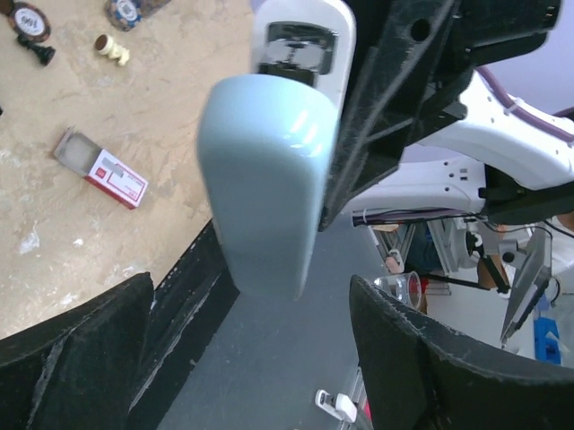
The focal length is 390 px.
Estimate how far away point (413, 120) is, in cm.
17.5
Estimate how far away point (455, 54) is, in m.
0.243
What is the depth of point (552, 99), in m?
0.648
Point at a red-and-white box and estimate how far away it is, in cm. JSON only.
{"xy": [82, 156], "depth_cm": 42.0}
